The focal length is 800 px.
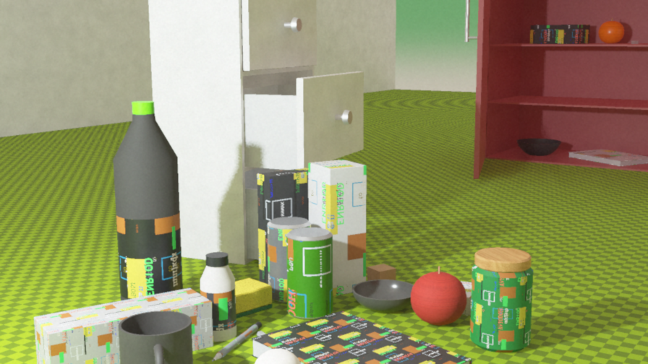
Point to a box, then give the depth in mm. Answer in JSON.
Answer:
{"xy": [100, 328], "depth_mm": 963}

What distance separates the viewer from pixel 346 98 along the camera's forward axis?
1508mm

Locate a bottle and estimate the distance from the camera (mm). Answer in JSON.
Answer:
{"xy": [147, 209], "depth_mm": 1089}

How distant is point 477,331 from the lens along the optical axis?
1.034 metres

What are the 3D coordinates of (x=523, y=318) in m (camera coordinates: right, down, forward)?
(0.253, 0.173, 1.018)

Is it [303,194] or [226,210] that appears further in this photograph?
[226,210]

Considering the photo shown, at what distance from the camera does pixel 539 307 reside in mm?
1196

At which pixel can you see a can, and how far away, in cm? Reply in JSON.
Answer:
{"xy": [309, 273], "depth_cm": 113.0}

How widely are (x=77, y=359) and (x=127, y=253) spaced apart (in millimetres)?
191

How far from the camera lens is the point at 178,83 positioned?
1.421m

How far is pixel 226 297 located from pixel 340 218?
251 mm

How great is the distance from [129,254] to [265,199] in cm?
25.5

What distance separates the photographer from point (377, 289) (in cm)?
123.3

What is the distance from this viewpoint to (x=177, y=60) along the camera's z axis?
1414 millimetres

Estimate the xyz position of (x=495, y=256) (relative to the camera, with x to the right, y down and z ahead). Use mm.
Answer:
(218, 95, 1024)

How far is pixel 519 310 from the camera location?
39.84 inches

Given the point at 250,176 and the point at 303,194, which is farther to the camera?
the point at 250,176

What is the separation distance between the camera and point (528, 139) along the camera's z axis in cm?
273.8

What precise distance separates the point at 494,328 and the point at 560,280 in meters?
0.355

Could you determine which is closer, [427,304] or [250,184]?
[427,304]
